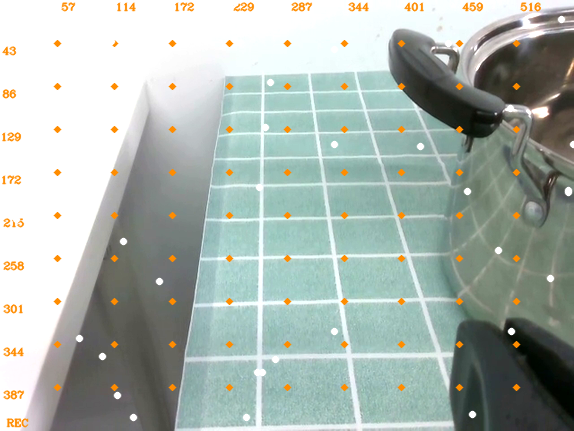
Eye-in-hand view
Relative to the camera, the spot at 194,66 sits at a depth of 22 in.
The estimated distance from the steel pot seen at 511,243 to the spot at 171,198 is 19 in.
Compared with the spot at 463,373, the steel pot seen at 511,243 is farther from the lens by 6 in.
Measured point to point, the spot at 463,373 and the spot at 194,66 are 20 in apart.
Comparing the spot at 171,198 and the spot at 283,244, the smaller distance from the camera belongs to the spot at 283,244.
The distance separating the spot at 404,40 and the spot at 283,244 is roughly 6 in.
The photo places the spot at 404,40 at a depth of 9 in.
